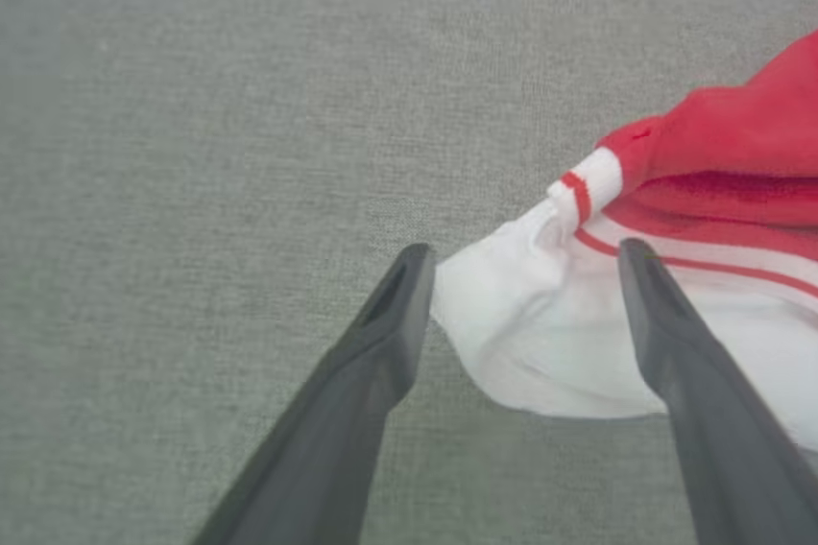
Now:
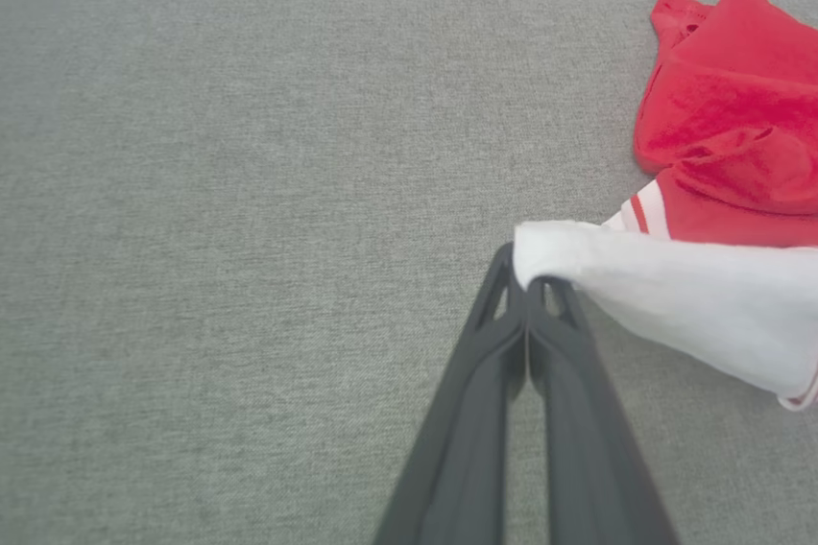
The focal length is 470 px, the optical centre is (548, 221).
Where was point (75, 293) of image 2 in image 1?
[225, 150]
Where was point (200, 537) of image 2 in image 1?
hidden
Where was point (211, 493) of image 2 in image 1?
hidden
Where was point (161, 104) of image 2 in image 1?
out of view
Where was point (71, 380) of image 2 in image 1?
[215, 240]
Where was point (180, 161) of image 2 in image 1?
[341, 34]
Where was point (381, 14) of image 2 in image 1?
out of view
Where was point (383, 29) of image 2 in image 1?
out of view
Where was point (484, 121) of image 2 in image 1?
[663, 41]
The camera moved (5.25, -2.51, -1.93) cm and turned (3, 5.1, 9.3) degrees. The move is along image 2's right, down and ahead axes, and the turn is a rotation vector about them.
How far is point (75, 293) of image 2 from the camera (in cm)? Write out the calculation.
Match in image 1: (225, 150)
Lens distortion: too large to triangulate
Estimated depth ~ 17.5 cm
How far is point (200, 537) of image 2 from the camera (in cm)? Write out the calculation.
Match in image 1: hidden, so can't triangulate
Estimated depth ~ 14.6 cm
